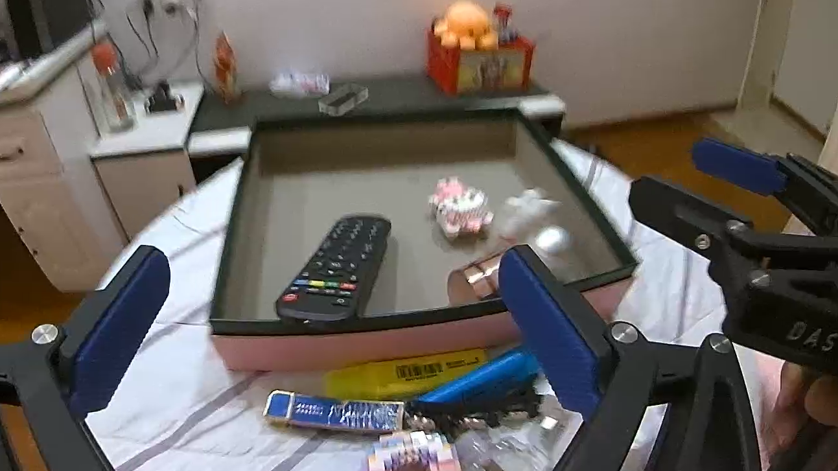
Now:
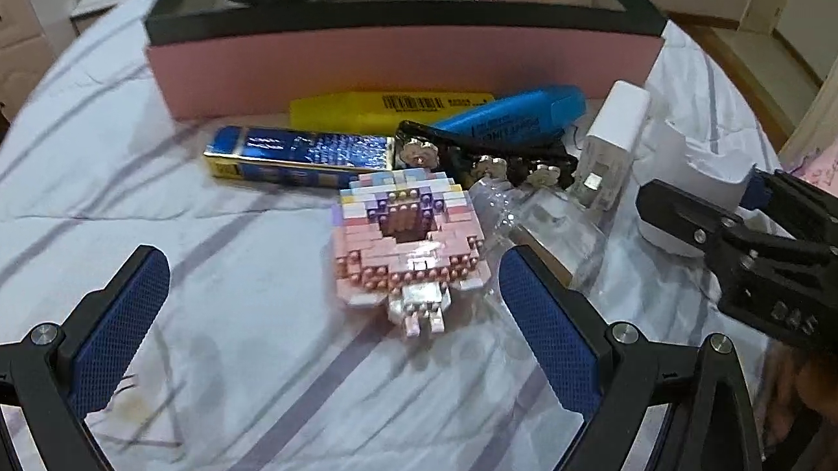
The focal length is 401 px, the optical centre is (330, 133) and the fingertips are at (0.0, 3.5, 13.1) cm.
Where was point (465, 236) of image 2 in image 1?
out of view
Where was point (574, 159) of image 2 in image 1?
[541, 398]
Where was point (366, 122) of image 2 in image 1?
[383, 392]
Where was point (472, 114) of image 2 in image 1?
[463, 381]
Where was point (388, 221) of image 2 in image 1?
out of view
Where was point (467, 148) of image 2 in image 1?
[456, 413]
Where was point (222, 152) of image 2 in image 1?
[277, 415]
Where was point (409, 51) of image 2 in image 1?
[417, 340]
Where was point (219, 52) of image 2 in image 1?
[268, 343]
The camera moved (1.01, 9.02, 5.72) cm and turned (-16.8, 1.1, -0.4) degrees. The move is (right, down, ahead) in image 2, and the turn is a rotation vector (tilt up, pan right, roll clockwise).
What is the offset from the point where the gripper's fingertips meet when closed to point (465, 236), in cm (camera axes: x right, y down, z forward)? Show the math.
Same point in image 1: out of view, so can't triangulate
Estimated depth: about 12.1 cm
Right of the camera: about 4.3 cm
Down from the camera: about 3.3 cm
From the fingertips = (right, down, depth) - fingertips = (4.3, 3.3, 12.1) - (0.0, 3.5, 13.1) = (4.3, -0.2, -1.0) cm
Between the fingers? maybe
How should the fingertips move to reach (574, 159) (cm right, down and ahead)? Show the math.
Same point in image 1: (541, 398)
Lens distortion: too large to triangulate
Estimated depth: about 15.3 cm
Right of the camera: about 10.8 cm
Down from the camera: about 1.1 cm
From the fingertips = (right, down, depth) - fingertips = (10.8, 1.1, 15.3) - (0.0, 3.5, 13.1) = (10.8, -2.4, 2.2) cm
Between the fingers? no
